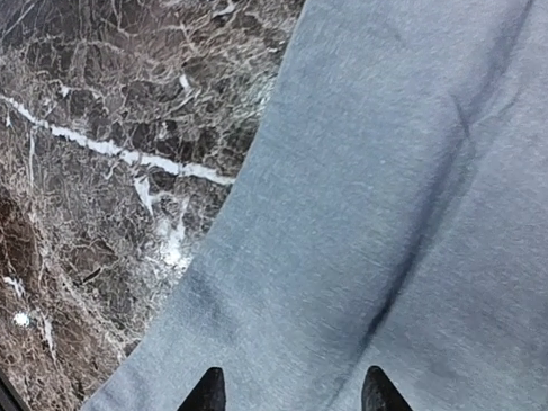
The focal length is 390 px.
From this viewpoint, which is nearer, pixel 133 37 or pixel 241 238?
pixel 241 238

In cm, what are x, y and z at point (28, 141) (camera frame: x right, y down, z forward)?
(-16.4, -4.1, 21.9)

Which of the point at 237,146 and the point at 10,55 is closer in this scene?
the point at 237,146

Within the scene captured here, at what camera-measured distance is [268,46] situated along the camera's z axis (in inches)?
6.19

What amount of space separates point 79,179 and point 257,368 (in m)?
0.138

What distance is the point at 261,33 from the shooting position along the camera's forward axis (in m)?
0.159

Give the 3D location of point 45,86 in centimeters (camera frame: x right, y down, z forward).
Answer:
(-15.2, -7.7, 21.6)

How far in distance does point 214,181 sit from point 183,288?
5.0cm

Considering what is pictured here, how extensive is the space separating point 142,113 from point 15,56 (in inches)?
6.30

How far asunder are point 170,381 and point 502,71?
0.198 meters

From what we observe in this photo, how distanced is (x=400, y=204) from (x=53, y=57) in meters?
0.230

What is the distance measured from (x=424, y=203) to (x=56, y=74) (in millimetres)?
226

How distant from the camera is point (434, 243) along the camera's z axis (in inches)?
5.01

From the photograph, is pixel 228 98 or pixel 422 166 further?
pixel 228 98

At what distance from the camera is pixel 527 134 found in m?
0.117

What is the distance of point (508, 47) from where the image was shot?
11.9 cm

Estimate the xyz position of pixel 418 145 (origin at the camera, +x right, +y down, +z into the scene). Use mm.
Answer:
(52, -21, 130)

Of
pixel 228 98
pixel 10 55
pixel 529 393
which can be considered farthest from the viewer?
pixel 10 55

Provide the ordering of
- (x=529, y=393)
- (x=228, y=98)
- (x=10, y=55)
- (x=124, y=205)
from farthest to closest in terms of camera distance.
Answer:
(x=10, y=55) → (x=124, y=205) → (x=228, y=98) → (x=529, y=393)

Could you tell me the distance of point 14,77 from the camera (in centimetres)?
23.4

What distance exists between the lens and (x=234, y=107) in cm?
16.2

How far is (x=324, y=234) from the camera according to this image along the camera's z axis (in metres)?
0.143

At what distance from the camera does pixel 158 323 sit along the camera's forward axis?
0.174 metres
